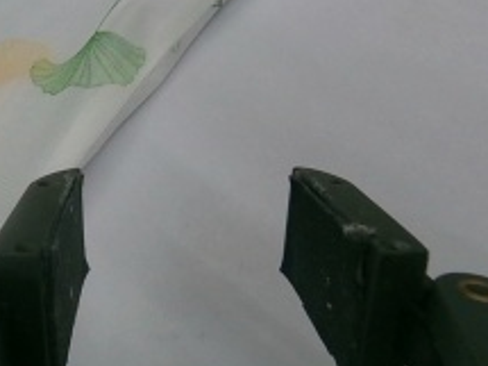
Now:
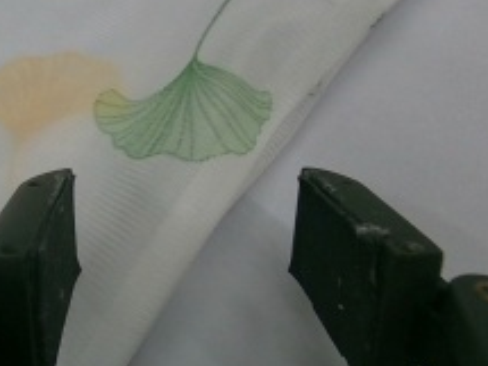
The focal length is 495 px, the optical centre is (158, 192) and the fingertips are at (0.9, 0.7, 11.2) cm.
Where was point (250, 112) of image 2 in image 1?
[130, 60]
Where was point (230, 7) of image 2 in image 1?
[122, 0]
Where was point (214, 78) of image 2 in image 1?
[105, 38]
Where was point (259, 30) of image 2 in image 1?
[137, 9]
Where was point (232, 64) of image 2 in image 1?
[117, 29]
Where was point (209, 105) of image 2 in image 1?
[101, 54]
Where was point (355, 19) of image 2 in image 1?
[202, 0]
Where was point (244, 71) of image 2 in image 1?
[125, 34]
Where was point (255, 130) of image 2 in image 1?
[133, 71]
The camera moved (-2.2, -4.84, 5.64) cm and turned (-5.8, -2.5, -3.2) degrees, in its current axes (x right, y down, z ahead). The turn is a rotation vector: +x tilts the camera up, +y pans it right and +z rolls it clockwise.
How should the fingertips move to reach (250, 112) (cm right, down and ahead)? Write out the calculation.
Same point in image 1: (130, 60)
Lens distortion: small
Without the rotation = (130, 60) rotated by (5.8, 2.5, 3.2) degrees = (160, 4)
Disparity in y = 4 − 112 = -108 px
Pixels from centre = 4 − 192 = -188 px
Depth = (focal length × move down − pixels from centre × move ahead) / disparity = (495 × (-4.84) − (-188) × 5.64) / (-108) = (-2395.8 − (-1060.32)) / (-108) = -1335.48 / (-108) = 12.4 cm
Right of the camera = (x − centre x) × depth / focal length = (250 − 158) × 12.4 / 495 = 2.3 cm
Down from the camera = (y − centre y) × depth / focal length = (112 − 192) × 12.4 / 495 = -2.0 cm
Offset = (right, down, depth) − fingertips = (2.3, -2.0, 12.4) − (0.9, 0.7, 11.2) = (1.4, -2.7, 1.2) cm
Between the fingers? no
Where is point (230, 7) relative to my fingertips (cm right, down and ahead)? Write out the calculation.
Same point in image 1: (122, 0)
Lens distortion: small
Without the rotation = (122, 0) rotated by (5.8, 2.5, 3.2) degrees = (155, -61)
Disparity in x = 155 − 230 = -75 px
Pixels from centre = 155 − 158 = -3 px
Depth = (focal length × move right − pixels from centre × move ahead) / disparity = (495 × (-2.2) − (-3) × 5.64) / (-75) = (-1089 − (-16.92)) / (-75) = -1072.08 / (-75) = 14.3 cm
Right of the camera = (x − centre x) × depth / focal length = (230 − 158) × 14.3 / 495 = 2.1 cm
Down from the camera = (y − centre y) × depth / focal length = (7 − 192) × 14.3 / 495 = -5.3 cm
Offset = (right, down, depth) − fingertips = (2.1, -5.3, 14.3) − (0.9, 0.7, 11.2) = (1.2, -6.0, 3.1) cm
Between the fingers? no
